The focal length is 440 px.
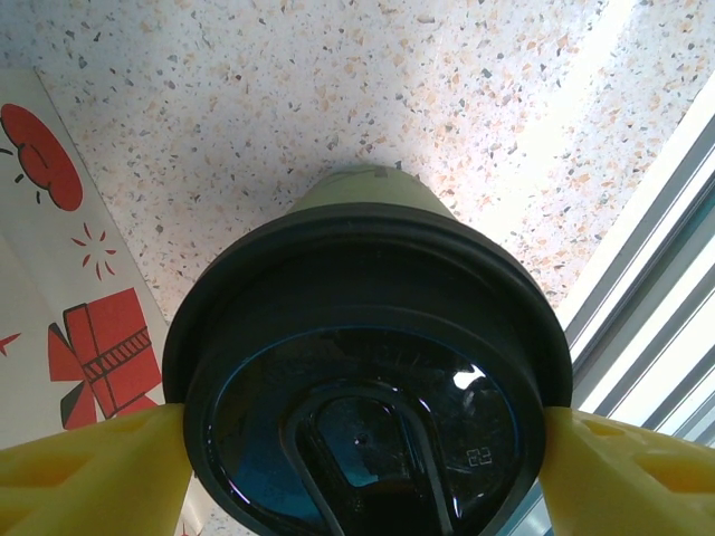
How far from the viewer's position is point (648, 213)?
191 millimetres

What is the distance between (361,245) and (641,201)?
16.3 centimetres

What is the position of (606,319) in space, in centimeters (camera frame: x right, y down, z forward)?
(12.7, 2.7, 22.1)

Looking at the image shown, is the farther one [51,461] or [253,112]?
[253,112]

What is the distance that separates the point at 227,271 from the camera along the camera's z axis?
83 mm

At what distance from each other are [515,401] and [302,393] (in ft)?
0.126

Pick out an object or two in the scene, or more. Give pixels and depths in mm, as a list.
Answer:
- speckled desk (335,101): 170 mm
- round black plastic lid (370,335): 74 mm

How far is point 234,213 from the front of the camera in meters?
0.192

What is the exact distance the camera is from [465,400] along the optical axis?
7.9cm

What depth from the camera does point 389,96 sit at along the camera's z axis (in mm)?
169

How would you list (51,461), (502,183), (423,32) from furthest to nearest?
(502,183) > (423,32) > (51,461)

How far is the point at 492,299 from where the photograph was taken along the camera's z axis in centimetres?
8.4

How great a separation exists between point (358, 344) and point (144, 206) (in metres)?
0.156

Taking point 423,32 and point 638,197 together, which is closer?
point 423,32

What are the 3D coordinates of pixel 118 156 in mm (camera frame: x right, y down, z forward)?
(-101, -47, 183)

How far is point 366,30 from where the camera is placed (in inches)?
6.27

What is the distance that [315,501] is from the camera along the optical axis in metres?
0.089
